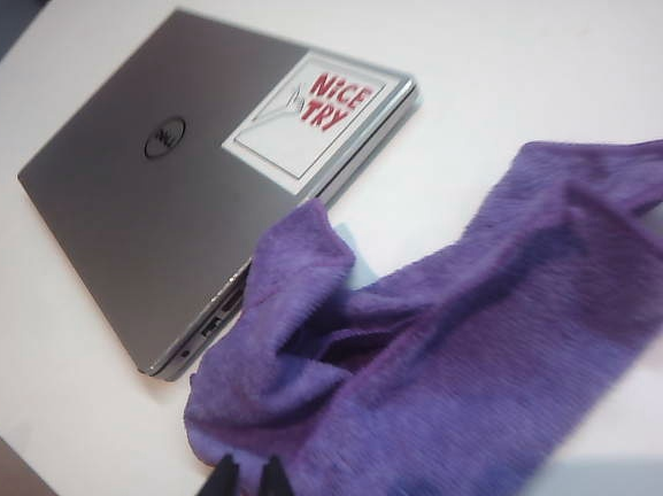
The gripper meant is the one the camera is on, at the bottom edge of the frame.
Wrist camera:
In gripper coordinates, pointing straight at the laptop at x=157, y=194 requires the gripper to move down.
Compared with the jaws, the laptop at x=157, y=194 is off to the left.
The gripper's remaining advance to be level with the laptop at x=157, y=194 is 0.277 meters.
